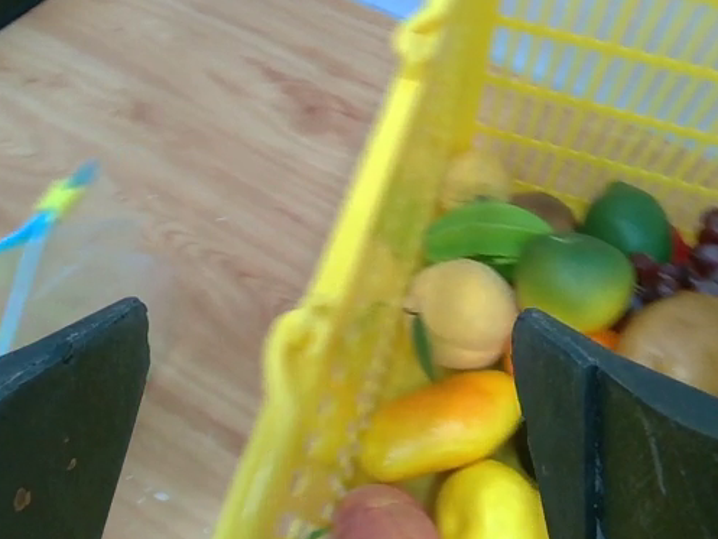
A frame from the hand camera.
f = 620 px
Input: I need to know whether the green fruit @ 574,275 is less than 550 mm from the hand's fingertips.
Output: Yes
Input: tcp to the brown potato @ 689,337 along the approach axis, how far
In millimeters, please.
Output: Around 103 mm forward.
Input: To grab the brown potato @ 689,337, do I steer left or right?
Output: That's right.
